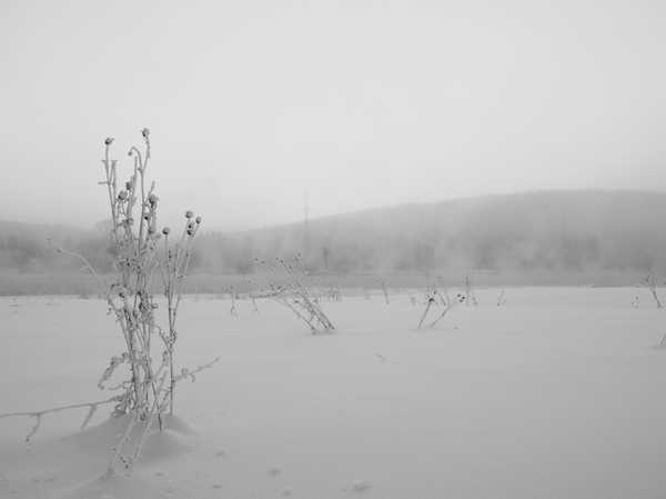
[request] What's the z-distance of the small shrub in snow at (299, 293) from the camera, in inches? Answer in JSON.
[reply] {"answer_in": 124.0}
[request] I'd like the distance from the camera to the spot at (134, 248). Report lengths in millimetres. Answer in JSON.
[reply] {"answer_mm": 1529}
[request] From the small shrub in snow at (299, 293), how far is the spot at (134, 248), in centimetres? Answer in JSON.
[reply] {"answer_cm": 167.9}
